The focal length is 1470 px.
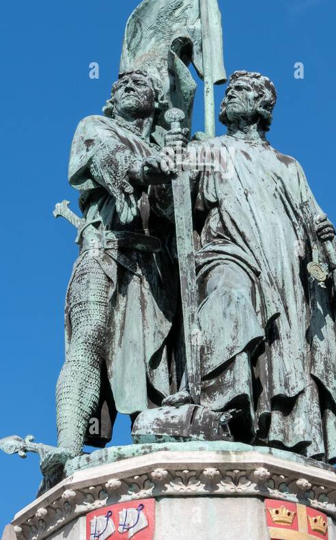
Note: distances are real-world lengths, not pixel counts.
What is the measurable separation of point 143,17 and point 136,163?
324 centimetres

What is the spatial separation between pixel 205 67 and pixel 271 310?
12.3 ft

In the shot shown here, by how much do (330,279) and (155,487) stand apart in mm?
3161

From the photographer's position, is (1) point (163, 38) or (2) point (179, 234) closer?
(2) point (179, 234)

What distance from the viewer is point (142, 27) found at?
16854 mm

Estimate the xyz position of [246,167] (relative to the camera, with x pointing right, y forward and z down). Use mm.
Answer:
(783, 14719, -1029)

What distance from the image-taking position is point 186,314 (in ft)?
44.4

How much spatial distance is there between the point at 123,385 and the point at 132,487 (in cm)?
168

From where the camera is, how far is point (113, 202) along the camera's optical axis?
14741 millimetres

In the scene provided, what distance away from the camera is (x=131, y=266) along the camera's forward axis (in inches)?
571

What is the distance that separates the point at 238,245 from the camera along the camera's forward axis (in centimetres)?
1415

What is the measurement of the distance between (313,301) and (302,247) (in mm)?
560

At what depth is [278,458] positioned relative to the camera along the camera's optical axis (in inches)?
500

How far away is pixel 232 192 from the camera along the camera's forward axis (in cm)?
1445

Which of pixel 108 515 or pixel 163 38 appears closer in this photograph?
pixel 108 515

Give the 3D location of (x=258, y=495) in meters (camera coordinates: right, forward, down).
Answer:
(0.76, 12.49, 1.89)

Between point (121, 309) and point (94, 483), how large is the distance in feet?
7.47

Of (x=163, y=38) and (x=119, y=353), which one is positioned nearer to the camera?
(x=119, y=353)

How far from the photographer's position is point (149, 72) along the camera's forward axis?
52.2ft

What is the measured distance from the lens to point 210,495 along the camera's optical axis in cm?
1243

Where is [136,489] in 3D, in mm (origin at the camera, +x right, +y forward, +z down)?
(-260, 12482, 1839)
